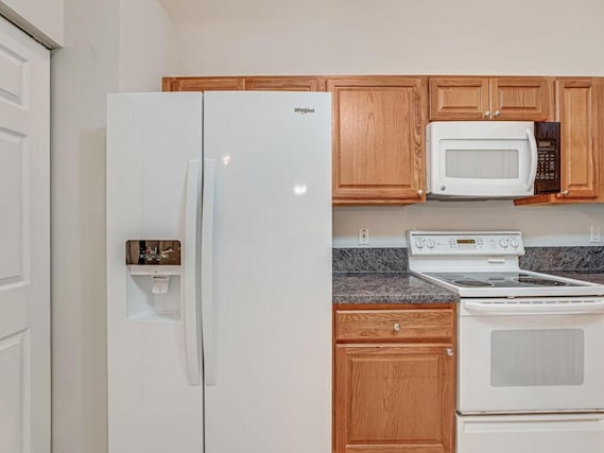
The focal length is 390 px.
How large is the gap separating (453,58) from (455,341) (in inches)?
69.6

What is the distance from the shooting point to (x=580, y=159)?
2226 millimetres

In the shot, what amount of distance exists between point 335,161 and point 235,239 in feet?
2.78

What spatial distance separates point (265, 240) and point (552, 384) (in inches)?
57.5

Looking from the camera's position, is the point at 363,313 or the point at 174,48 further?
the point at 174,48

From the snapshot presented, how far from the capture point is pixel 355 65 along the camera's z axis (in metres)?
2.49

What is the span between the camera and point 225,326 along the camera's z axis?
5.07 ft

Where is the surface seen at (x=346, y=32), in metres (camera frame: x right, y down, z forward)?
(0.28, -1.23, 2.49)

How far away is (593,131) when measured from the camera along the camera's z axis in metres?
2.23

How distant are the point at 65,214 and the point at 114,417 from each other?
868 mm

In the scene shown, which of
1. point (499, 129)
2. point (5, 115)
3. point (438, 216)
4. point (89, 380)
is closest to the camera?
point (5, 115)

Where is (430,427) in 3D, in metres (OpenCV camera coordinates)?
(0.57, 0.90, 1.76)

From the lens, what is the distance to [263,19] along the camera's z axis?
2.48 m

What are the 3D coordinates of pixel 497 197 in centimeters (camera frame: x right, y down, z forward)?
(112, -16, 228)

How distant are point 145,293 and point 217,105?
0.81 meters

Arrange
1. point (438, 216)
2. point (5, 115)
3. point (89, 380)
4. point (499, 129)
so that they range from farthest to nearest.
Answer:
point (438, 216), point (499, 129), point (89, 380), point (5, 115)

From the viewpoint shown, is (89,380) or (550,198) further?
(550,198)

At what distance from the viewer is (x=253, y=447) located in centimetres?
157

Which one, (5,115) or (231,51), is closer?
(5,115)

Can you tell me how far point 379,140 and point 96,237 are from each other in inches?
58.4

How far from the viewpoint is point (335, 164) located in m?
2.14

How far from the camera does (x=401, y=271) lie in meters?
2.47

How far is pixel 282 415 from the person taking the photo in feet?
5.16
